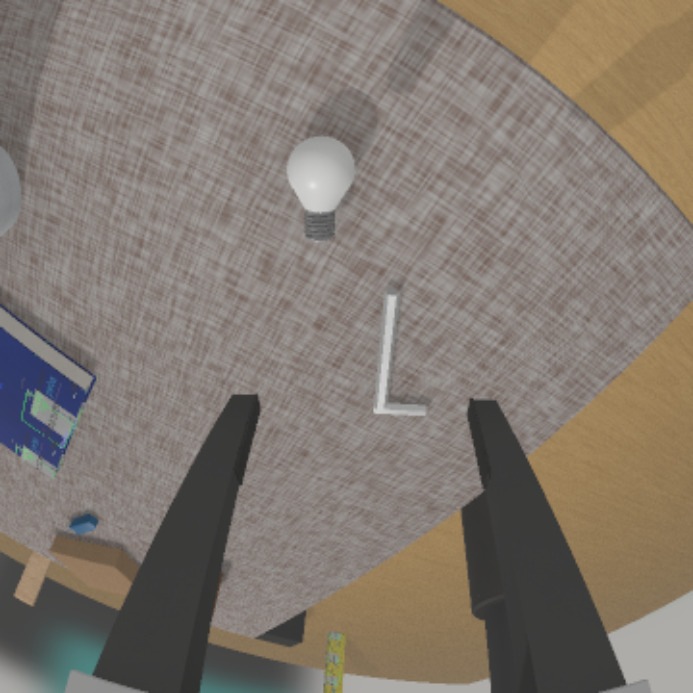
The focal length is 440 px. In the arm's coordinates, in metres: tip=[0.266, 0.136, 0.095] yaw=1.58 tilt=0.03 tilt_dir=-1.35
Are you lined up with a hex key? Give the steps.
Hex key: at (387, 362)
Spot straight below the gripper: (371, 274)
Error right in the picture ~ 0.009 m
Error up in the picture ~ -0.043 m
Picture right, in the arm's axes = (cos(yaw), sin(yaw)) = (cos(1.58), sin(1.58)) = (-0.009, 1.000)
Picture up, in the arm's axes = (-sin(yaw), cos(yaw)) = (-1.000, -0.009)
Move = error right * picture right + error up * picture up = 0.009 * (-0.009, 1.000) + (-0.043) * (-1.000, -0.009) = (0.043, 0.009) m
Goal = tip + move = (0.266, 0.136) + (0.043, 0.009) = (0.309, 0.145) m
Distance to move = sqrt(0.043**2 + 0.009**2) = 0.044 m
Lined up (within 0.02 m)? 0.044 >= 0.02, so no
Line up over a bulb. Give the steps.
Bulb: at (320, 181)
Spot straight below the gripper: (371, 274)
Error right in the picture ~ -0.018 m
Error up in the picture ~ 0.047 m
Picture right, in the arm's axes = (cos(yaw), sin(yaw)) = (cos(1.58), sin(1.58)) = (-0.009, 1.000)
Picture up, in the arm's axes = (-sin(yaw), cos(yaw)) = (-1.000, -0.009)
Move = error right * picture right + error up * picture up = -0.018 * (-0.009, 1.000) + 0.047 * (-1.000, -0.009) = (-0.047, -0.018) m
Goal = tip + move = (0.266, 0.136) + (-0.047, -0.018) = (0.219, 0.118) m
Distance to move = sqrt((-0.047)**2 + (-0.018)**2) = 0.050 m
Lined up before the move (within 0.02 m)? 0.050 >= 0.02, so no
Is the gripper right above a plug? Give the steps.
Plug: at (81, 524)
Spot straight below the gripper: (371, 274)
Error right in the picture ~ -0.263 m
Error up in the picture ~ -0.249 m
Picture right, in the arm's axes = (cos(yaw), sin(yaw)) = (cos(1.58), sin(1.58)) = (-0.009, 1.000)
Picture up, in the arm's axes = (-sin(yaw), cos(yaw)) = (-1.000, -0.009)
Move = error right * picture right + error up * picture up = -0.263 * (-0.009, 1.000) + (-0.249) * (-1.000, -0.009) = (0.251, -0.261) m
Goal = tip + move = (0.266, 0.136) + (0.251, -0.261) = (0.517, -0.125) m
Distance to move = sqrt(0.251**2 + (-0.261)**2) = 0.362 m
Lined up (within 0.02 m)? 0.362 >= 0.02, so no
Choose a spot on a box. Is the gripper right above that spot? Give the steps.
Box: at (97, 564)
Spot straight below the gripper: (371, 274)
Error right in the picture ~ -0.277 m
Error up in the picture ~ -0.316 m
Picture right, in the arm's axes = (cos(yaw), sin(yaw)) = (cos(1.58), sin(1.58)) = (-0.009, 1.000)
Picture up, in the arm's axes = (-sin(yaw), cos(yaw)) = (-1.000, -0.009)
Move = error right * picture right + error up * picture up = -0.277 * (-0.009, 1.000) + (-0.316) * (-1.000, -0.009) = (0.318, -0.274) m
Goal = tip + move = (0.266, 0.136) + (0.318, -0.274) = (0.584, -0.138) m
Distance to move = sqrt(0.318**2 + (-0.274)**2) = 0.420 m
Lined up (within 0.02 m)? 0.420 >= 0.02, so no
